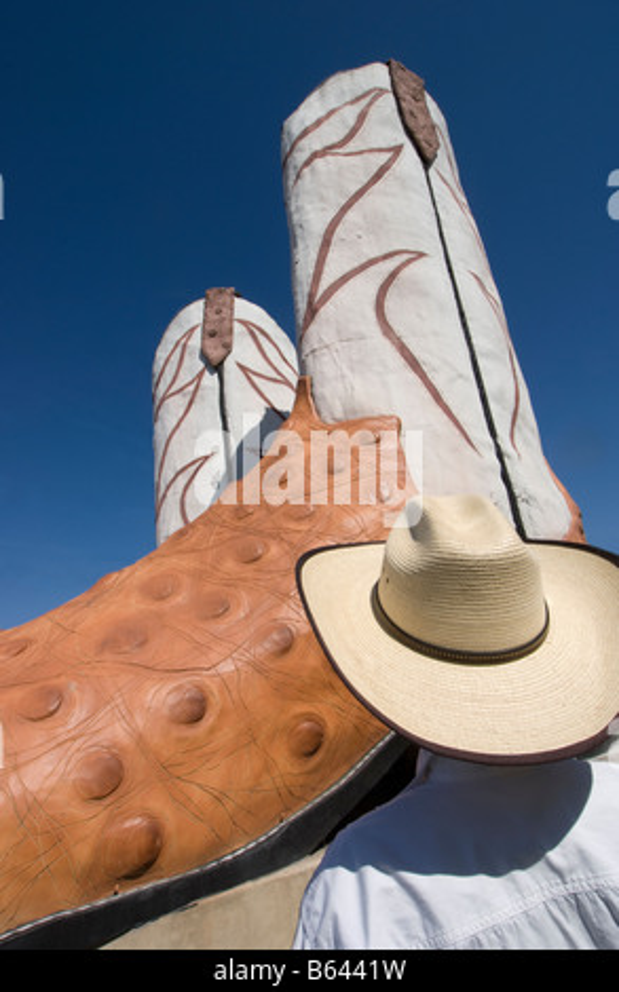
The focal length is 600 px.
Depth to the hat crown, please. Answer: 652 mm.
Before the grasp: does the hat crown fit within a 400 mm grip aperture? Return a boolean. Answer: True
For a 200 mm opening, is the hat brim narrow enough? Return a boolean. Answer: False
